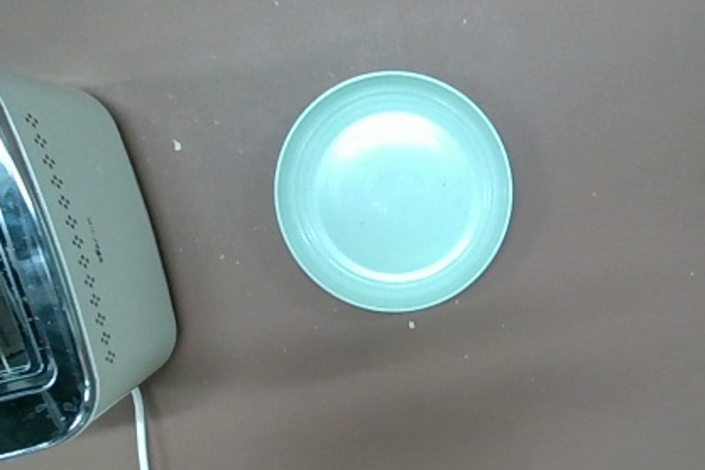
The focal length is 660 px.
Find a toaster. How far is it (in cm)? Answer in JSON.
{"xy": [7, 186], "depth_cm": 38.4}
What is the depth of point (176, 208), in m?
0.566
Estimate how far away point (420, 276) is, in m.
0.578
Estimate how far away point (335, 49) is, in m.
0.545
